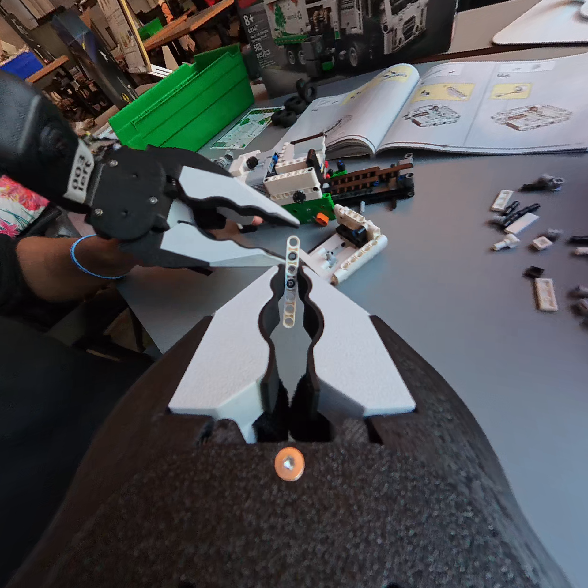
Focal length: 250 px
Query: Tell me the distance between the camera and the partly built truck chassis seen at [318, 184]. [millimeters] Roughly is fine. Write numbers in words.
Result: two hundred forty-six millimetres
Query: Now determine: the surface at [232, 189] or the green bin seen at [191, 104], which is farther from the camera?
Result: the green bin seen at [191, 104]
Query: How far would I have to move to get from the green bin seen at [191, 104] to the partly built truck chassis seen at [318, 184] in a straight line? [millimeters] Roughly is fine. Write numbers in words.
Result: four hundred thirty-nine millimetres
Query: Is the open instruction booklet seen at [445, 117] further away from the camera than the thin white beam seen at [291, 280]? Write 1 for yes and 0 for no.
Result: 1
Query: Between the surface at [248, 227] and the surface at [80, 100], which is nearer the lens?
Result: the surface at [248, 227]
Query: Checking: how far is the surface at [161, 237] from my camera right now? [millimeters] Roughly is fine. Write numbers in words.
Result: one hundred ninety-five millimetres
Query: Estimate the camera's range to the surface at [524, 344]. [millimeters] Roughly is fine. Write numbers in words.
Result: one hundred fifty-eight millimetres
